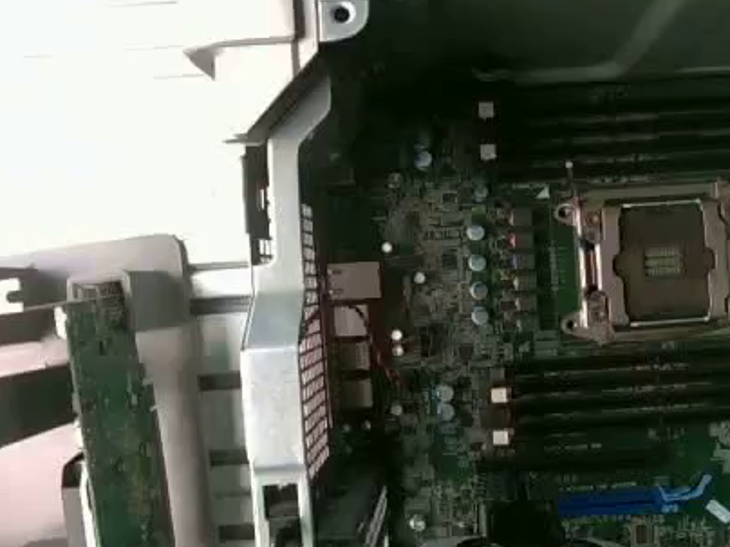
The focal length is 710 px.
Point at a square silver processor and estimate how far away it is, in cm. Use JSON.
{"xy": [662, 262], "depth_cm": 35.3}
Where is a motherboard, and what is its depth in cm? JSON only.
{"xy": [635, 309], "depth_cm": 35.2}
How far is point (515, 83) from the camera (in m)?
0.353
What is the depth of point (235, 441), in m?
0.370
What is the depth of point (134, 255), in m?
0.368
